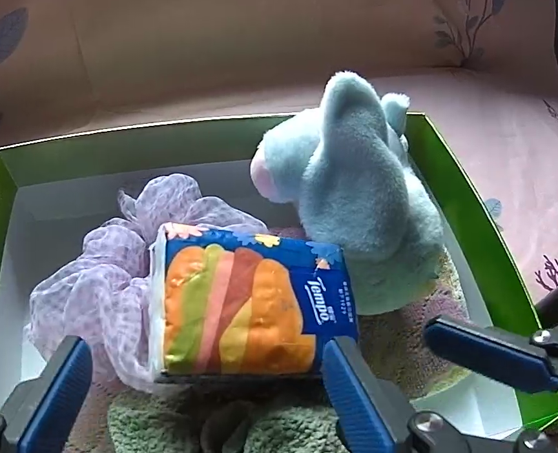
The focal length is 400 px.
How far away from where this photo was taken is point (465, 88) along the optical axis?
1.410ft

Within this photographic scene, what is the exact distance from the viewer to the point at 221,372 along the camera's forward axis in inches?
4.44

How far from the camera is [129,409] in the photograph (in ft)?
0.435

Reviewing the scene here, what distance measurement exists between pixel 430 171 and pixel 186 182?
162mm

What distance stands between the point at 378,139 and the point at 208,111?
0.731ft

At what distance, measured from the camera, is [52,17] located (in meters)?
0.273

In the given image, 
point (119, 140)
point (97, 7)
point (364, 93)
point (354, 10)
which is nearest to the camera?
point (364, 93)

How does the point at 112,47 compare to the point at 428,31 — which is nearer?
the point at 112,47

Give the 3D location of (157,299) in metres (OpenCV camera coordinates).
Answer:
(-0.038, 0.023, 0.120)

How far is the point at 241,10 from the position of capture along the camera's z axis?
34.3 cm

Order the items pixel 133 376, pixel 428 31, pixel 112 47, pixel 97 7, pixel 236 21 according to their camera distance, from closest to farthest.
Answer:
pixel 133 376, pixel 97 7, pixel 112 47, pixel 236 21, pixel 428 31

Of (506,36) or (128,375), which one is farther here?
(506,36)

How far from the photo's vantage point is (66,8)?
0.900ft

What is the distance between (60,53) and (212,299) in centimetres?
30.9

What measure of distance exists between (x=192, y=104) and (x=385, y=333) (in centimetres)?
25.7

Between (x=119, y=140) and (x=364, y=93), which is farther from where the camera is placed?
(x=119, y=140)

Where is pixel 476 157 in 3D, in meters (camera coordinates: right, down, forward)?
(0.192, -0.066, 0.344)

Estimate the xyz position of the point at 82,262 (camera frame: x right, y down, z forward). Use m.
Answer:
(-0.081, 0.015, 0.149)

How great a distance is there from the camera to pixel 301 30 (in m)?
0.376

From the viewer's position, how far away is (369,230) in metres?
0.155

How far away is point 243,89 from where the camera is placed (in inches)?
14.34

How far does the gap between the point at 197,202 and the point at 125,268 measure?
0.166 ft
